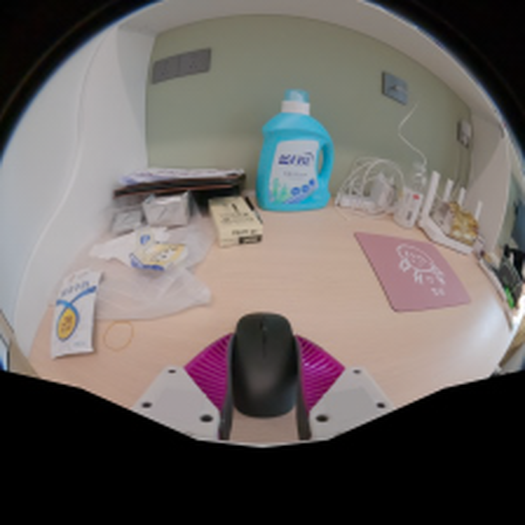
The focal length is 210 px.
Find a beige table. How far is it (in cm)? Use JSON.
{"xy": [282, 270], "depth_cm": 29.1}
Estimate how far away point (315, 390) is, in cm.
8.3
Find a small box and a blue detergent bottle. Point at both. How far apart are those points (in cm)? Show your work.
Small box: pixel (233, 221), depth ≈ 33.5 cm
Blue detergent bottle: pixel (294, 155), depth ≈ 36.8 cm
Offset in the image plane ≈ 18.2 cm
Depth offset = 36.8 − 33.5 = 3.3 cm
Straight-line distance = √(offset in the image plane² + depth offset²) = √(18.2² + 3.3²) = 18.5 cm
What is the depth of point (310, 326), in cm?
21.8
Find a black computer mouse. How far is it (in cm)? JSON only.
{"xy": [263, 364], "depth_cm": 11.8}
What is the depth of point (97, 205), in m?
0.31
